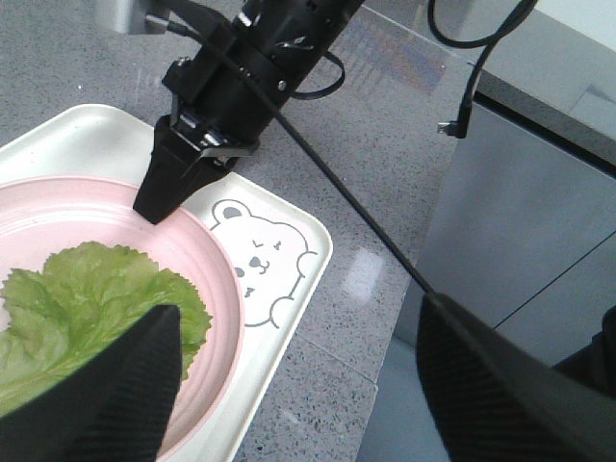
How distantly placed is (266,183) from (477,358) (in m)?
0.382

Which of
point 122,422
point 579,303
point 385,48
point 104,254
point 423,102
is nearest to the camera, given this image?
point 122,422

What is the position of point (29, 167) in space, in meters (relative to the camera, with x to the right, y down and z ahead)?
(-0.208, -0.034, 0.377)

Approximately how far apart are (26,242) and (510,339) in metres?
1.154

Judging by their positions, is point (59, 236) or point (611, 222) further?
point (611, 222)

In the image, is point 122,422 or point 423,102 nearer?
point 122,422

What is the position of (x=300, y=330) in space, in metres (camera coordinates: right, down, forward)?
(0.004, 0.090, 0.361)

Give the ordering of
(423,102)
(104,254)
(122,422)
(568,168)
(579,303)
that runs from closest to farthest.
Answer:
1. (122,422)
2. (104,254)
3. (423,102)
4. (568,168)
5. (579,303)

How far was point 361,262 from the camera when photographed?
43.0 cm

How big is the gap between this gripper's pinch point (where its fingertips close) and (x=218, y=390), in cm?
18.2

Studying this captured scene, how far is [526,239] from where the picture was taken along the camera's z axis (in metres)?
1.011

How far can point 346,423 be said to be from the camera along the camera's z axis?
0.325 metres

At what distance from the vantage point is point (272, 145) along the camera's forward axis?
50.1 centimetres

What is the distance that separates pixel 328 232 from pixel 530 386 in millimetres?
365

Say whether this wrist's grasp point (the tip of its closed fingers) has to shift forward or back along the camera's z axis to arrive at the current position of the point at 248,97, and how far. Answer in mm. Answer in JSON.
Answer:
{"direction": "forward", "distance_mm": 174}

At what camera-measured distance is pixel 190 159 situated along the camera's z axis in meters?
0.297

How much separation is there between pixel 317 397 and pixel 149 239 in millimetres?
167

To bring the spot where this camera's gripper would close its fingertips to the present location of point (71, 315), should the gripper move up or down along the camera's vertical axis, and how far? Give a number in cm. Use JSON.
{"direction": "down", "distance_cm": 3.1}

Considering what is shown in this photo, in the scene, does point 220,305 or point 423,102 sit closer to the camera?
point 220,305

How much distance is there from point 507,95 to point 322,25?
0.689m

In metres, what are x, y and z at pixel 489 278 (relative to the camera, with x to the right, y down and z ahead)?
(0.450, 0.155, 1.108)

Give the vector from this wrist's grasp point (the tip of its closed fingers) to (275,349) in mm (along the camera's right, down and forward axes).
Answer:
(-14, 68, 217)

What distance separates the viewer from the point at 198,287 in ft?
1.122

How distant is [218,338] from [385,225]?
0.221m

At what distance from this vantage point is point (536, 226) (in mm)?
983

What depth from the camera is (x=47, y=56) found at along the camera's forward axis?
19.28 inches

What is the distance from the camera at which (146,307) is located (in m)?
0.302
